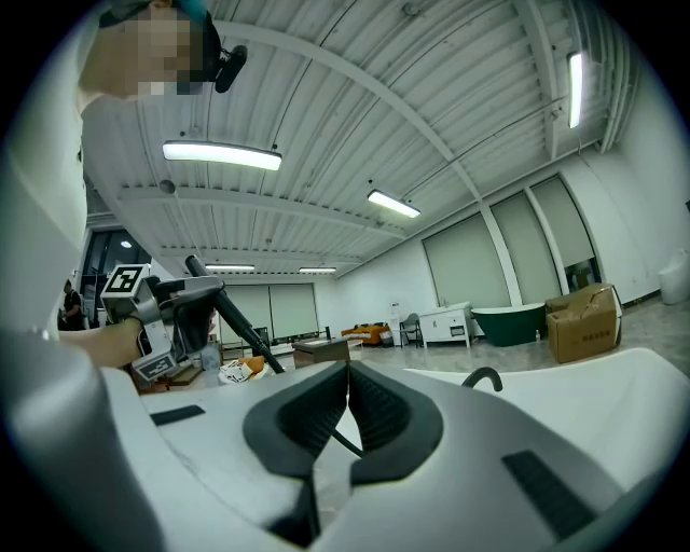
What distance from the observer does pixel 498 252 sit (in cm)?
246.9

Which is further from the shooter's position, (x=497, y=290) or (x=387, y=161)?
(x=497, y=290)

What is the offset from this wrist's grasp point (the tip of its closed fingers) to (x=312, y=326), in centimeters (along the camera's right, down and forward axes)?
(-113.2, 153.1, 502.4)

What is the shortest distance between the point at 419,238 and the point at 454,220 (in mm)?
963

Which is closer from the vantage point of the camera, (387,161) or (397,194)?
(387,161)

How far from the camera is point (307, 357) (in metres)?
1.74

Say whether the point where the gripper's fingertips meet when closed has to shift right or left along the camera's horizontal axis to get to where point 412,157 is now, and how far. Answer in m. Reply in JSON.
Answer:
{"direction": "right", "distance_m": 0.911}

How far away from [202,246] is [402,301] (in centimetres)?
512.4

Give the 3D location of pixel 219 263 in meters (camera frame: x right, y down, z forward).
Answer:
(-3.289, -0.363, 3.567)

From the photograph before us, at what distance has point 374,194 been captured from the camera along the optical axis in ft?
6.86

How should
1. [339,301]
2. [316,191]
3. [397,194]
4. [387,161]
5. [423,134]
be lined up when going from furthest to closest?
1. [339,301]
2. [397,194]
3. [316,191]
4. [387,161]
5. [423,134]

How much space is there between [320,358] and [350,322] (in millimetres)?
4128

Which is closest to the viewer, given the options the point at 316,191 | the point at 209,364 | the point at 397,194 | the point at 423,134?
the point at 423,134

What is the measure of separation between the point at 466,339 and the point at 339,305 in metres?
4.23

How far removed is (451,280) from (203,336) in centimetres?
404.9

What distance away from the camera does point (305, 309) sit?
518.3 cm

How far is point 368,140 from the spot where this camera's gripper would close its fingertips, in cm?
224.0

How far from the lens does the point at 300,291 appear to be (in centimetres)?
525.3

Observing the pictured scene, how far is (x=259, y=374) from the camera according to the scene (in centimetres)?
240.8

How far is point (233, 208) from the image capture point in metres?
2.19

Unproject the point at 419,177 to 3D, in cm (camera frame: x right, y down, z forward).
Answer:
(117.0, -161.4, 225.0)

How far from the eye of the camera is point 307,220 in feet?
9.73

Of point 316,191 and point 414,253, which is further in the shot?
point 414,253

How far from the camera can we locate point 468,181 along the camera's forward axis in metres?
2.13

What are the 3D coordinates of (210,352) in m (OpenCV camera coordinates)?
(-3.623, 1.979, 3.361)

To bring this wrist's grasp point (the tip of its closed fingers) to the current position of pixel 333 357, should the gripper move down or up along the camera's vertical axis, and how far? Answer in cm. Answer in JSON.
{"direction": "down", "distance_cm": 85.1}

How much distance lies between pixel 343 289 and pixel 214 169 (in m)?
5.05
